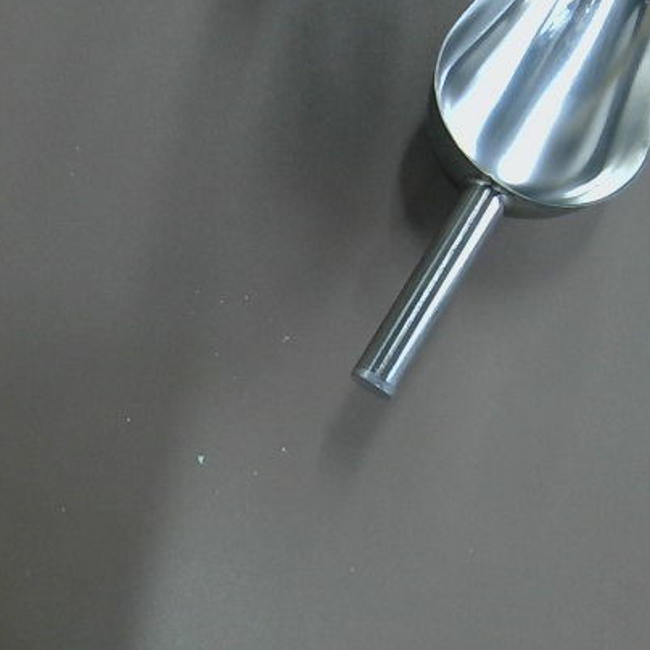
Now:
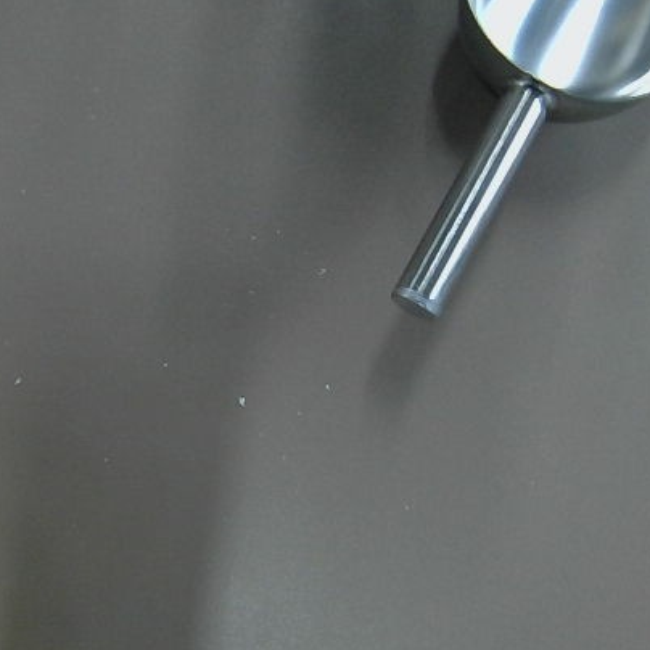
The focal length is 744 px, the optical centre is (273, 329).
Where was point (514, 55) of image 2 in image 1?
[475, 155]
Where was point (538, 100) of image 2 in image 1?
[496, 198]
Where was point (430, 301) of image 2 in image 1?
[386, 383]
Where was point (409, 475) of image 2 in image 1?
[356, 538]
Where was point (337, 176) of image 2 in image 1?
[304, 248]
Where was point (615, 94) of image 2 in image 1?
[565, 195]
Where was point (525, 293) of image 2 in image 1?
[474, 370]
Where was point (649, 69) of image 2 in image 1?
[597, 175]
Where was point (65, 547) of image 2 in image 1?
[17, 594]
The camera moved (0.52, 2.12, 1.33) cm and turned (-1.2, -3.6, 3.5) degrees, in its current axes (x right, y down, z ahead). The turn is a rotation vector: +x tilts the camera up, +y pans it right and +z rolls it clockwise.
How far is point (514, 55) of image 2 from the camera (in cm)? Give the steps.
Same point in image 1: (475, 155)
Lens distortion: small
Corrected for the turn = (475, 155) rotated by (1.2, 3.6, -3.5) degrees = (515, 121)
Parallax in y = 121 - 55 = 66 px
Pixels from centre = 121 - 329 = -208 px
Depth = (focal length · move down - pixels from centre · move ahead) / parallax = (744 · 2.12 - (-208) · 1.33) / 66 = (1577.28 - (-276.64)) / 66 = 1853.92 / 66 = 28.1 cm
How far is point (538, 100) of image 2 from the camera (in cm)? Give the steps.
Same point in image 1: (496, 198)
Lens distortion: small
Corrected for the turn = (496, 198) rotated by (1.2, 3.6, -3.5) degrees = (540, 164)
Parallax in y = 164 - 100 = 64 px
Pixels from centre = 164 - 329 = -165 px
Depth = (focal length · move down - pixels from centre · move ahead) / parallax = (744 · 2.12 - (-165) · 1.33) / 64 = (1577.28 - (-219.45)) / 64 = 1796.73 / 64 = 28.1 cm
